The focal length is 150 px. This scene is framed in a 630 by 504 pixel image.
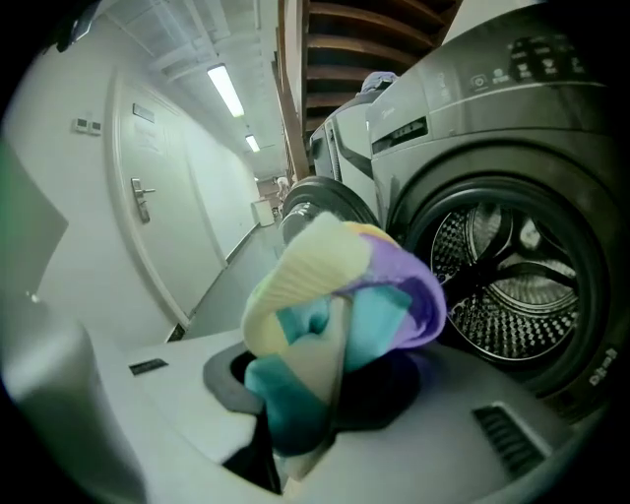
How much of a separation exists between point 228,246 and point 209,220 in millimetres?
527

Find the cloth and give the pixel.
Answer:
(335, 305)

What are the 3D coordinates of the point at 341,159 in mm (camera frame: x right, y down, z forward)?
(124, -433, 654)

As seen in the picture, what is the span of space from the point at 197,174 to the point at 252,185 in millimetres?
2324

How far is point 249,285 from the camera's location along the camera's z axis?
1.267 meters

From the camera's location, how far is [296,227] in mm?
460

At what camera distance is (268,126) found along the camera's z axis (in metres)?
2.710

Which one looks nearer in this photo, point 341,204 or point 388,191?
point 388,191

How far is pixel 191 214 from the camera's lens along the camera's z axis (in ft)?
4.102

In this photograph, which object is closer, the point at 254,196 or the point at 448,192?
the point at 448,192

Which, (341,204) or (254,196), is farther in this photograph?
(254,196)

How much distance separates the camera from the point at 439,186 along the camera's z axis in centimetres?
18.0

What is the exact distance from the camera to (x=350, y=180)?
2.141 feet

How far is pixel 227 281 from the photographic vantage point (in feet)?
4.673

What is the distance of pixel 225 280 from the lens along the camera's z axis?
1458mm

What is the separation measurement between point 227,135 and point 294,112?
8.525 ft

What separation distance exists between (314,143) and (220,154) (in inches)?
97.73

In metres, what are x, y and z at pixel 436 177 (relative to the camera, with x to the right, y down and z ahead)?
(0.187, -0.109, 0.177)
